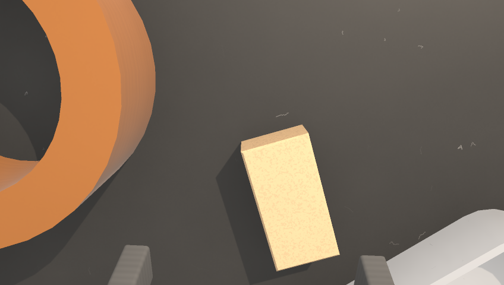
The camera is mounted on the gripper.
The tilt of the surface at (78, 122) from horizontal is 0°.
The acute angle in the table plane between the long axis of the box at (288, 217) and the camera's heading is 12°.
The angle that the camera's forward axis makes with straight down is 13°.
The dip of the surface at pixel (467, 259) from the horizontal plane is 89°.
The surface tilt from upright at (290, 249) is 90°.
